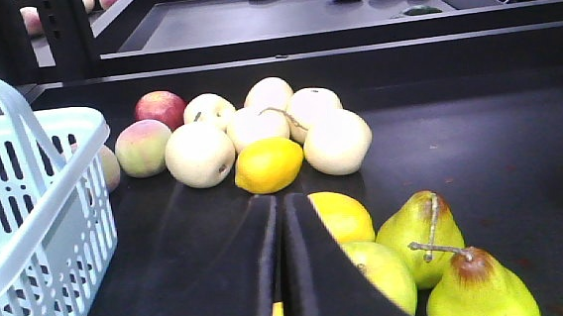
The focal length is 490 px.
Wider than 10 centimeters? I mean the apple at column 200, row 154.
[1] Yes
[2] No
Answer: 2
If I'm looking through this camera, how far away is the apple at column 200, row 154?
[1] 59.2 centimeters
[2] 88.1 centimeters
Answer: 1
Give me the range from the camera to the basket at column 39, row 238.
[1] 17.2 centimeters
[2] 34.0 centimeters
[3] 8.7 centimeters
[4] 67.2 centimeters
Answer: 2
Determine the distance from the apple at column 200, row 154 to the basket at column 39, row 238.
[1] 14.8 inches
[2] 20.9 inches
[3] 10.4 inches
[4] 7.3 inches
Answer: 3
